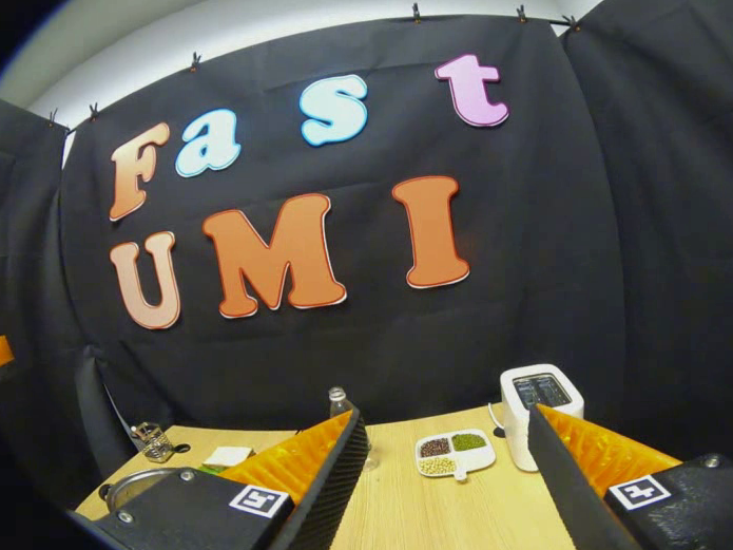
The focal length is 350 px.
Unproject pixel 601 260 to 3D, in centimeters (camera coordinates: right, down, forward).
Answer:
(62.5, -4.3, 75.2)

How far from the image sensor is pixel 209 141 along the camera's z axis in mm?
777

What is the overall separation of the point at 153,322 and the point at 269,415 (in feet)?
1.447

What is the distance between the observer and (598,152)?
712mm

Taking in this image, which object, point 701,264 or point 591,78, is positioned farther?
point 591,78

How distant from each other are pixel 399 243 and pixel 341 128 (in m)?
0.354

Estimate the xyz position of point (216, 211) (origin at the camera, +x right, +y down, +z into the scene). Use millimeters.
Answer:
(-387, -174, 790)

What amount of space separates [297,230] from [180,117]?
0.556 m

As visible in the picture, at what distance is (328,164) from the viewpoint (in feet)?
2.518

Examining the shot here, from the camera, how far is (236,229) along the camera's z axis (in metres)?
0.784

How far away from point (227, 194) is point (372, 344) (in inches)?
21.83

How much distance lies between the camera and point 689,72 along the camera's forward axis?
327 millimetres

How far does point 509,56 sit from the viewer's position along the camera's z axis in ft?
2.393

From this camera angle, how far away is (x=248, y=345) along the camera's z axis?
0.821 meters

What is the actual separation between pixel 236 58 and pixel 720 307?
1.451 m

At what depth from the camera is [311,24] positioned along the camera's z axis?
2.548ft

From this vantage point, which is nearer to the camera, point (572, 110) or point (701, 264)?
point (701, 264)

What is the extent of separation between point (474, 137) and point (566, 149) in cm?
26.6

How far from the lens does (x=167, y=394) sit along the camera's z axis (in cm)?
86.8

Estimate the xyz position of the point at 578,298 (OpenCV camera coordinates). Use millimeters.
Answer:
(558, 75, 774)

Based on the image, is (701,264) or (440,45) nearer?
(701,264)
